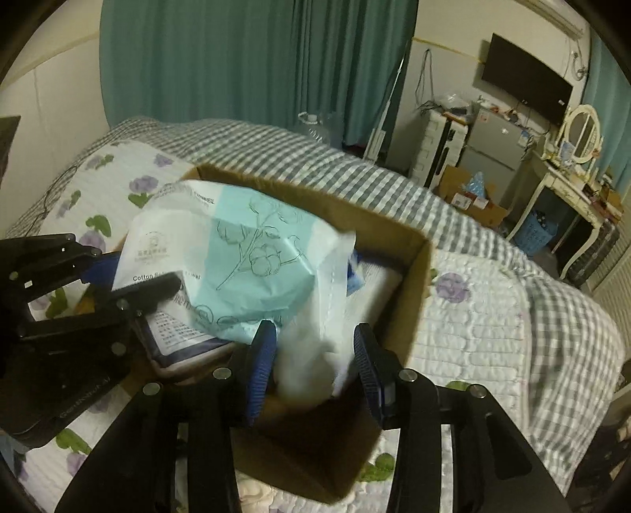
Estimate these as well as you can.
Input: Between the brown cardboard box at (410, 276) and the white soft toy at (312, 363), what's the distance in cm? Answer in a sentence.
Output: The white soft toy at (312, 363) lies at a distance from the brown cardboard box at (410, 276) of about 9.8 cm.
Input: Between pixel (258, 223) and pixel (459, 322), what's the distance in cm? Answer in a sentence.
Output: Pixel (459, 322) lies at a distance from pixel (258, 223) of about 22.0 cm.
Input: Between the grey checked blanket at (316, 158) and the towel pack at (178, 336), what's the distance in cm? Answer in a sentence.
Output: The towel pack at (178, 336) lies at a distance from the grey checked blanket at (316, 158) of about 34.5 cm.
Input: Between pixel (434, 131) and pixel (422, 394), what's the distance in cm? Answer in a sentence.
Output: Pixel (422, 394) lies at a distance from pixel (434, 131) of about 158.2 cm.
